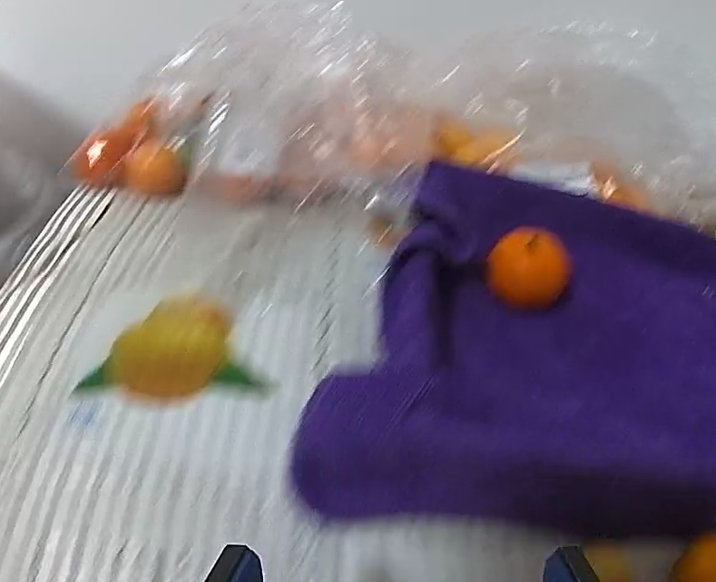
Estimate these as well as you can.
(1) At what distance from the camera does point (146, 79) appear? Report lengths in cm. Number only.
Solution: 33.5
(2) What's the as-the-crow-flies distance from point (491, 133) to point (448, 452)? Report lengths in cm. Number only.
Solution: 23.8
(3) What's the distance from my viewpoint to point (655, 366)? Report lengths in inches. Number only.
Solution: 10.4
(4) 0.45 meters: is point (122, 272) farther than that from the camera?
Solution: no
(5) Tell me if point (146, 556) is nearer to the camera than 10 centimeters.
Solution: no
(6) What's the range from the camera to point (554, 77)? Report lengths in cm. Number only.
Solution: 36.0
